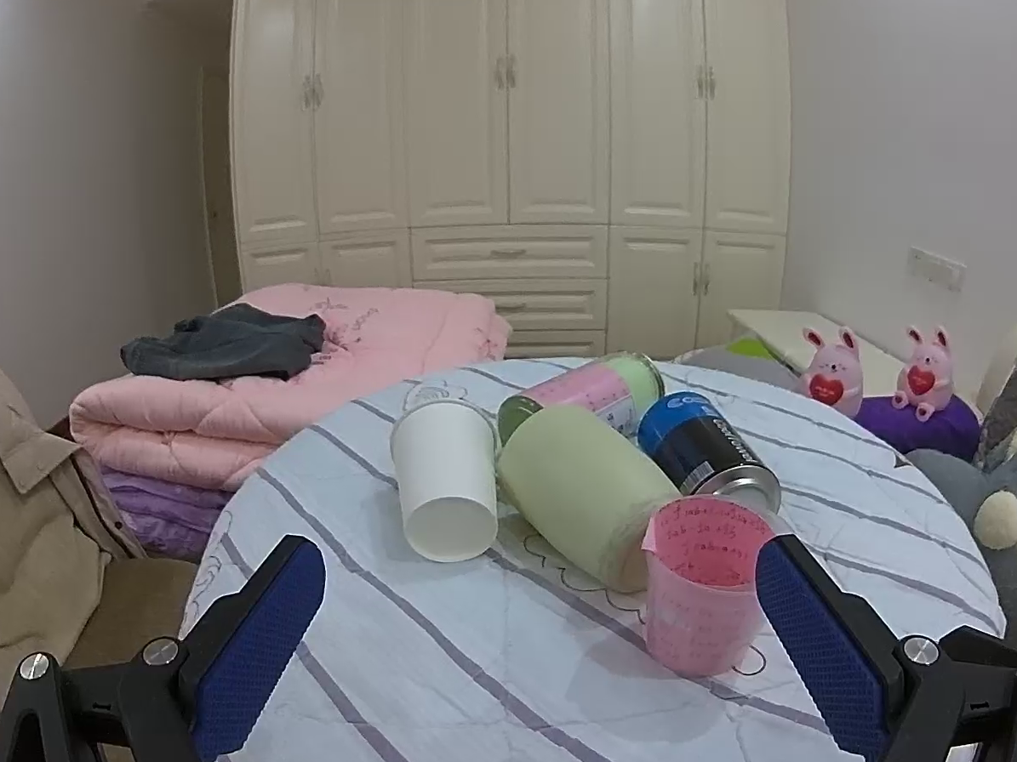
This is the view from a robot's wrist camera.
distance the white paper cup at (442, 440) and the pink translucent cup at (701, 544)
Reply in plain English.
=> Measured in 3D, the distance from the white paper cup at (442, 440) to the pink translucent cup at (701, 544) is 15.7 cm.
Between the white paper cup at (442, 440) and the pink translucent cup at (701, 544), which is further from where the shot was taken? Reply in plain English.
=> Of the pink translucent cup at (701, 544) and the white paper cup at (442, 440), the camera is farther from the white paper cup.
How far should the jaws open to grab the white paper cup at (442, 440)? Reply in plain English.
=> The width of the white paper cup at (442, 440) is 5.5 cm.
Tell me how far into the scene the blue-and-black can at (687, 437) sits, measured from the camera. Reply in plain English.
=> Relative to the camera, the blue-and-black can at (687, 437) sits at a depth of 31.1 cm.
